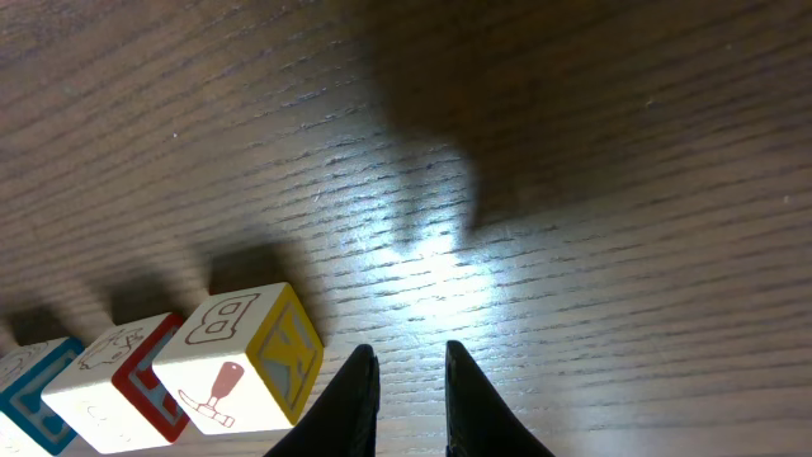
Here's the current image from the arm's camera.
Hey, can you tell whether the blue-sided cube at (34, 432) is left or right of the gripper in this picture?
left
Is the red-faced cube at (108, 397) farther than 20cm from the gripper's fingertips by straight-line distance? Reply YES or NO.
NO
